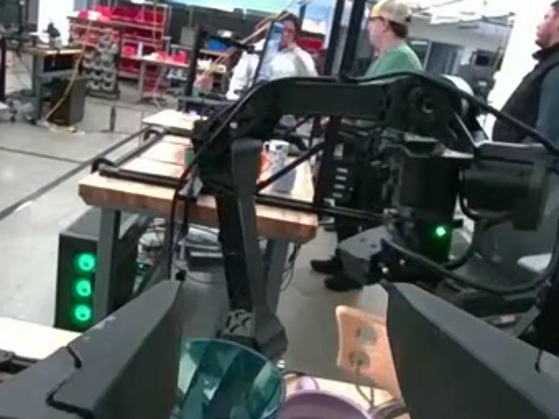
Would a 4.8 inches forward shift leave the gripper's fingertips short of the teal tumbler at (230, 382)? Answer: yes
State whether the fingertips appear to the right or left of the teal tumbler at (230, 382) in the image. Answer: right
